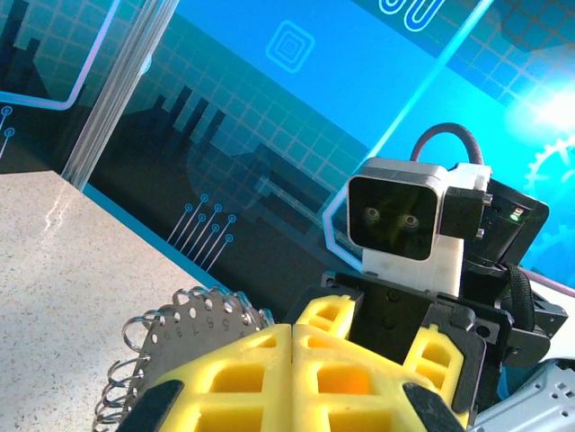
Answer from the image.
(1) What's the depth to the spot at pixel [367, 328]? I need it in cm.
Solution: Roughly 18.3 centimetres
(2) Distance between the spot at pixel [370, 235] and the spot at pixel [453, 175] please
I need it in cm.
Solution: Roughly 4.7 centimetres
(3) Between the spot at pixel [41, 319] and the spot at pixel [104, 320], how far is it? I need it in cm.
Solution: Roughly 7.7 centimetres
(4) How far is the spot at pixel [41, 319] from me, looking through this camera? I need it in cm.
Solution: Roughly 43.6 centimetres
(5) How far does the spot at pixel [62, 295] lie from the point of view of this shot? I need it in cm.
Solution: Roughly 48.3 centimetres
